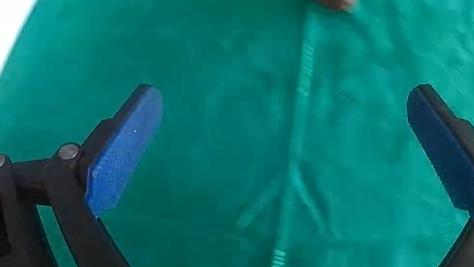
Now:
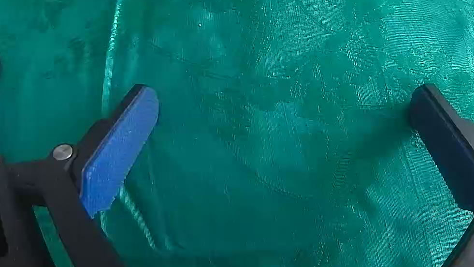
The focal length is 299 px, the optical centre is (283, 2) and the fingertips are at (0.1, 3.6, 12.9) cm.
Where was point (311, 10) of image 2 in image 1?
[451, 79]
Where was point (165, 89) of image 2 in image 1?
[351, 124]
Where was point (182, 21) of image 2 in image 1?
[363, 73]
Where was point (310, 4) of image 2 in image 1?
[450, 74]
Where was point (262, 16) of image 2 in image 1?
[420, 79]
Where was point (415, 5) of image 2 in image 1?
out of view
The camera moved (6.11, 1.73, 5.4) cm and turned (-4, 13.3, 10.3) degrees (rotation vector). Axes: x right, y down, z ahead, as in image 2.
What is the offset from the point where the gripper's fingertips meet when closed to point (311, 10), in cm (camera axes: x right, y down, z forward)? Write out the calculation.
Match in image 1: (451, 79)
Lens distortion: too large to triangulate
Estimated depth: about 13.8 cm
Right of the camera = (x - centre x) * depth / focal length = (311 - 283) * 13.8 / 299 = 1.3 cm
Down from the camera = (y - centre y) * depth / focal length = (10 - 2) * 13.8 / 299 = 0.4 cm
Offset = (right, down, depth) - fingertips = (1.3, 0.4, 13.8) - (0.1, 3.6, 12.9) = (1.2, -3.2, 0.9) cm
If I closed now, would that point be between the fingertips? no
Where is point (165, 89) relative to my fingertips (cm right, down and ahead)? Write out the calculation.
Match in image 1: (351, 124)
Lens distortion: too large to triangulate
Estimated depth: about 11.4 cm
Right of the camera: about -4.9 cm
Down from the camera: about 3.7 cm
Offset = (right, down, depth) - fingertips = (-4.9, 3.7, 11.4) - (0.1, 3.6, 12.9) = (-5.0, 0.1, -1.5) cm
If I closed now, would that point be between the fingertips? no
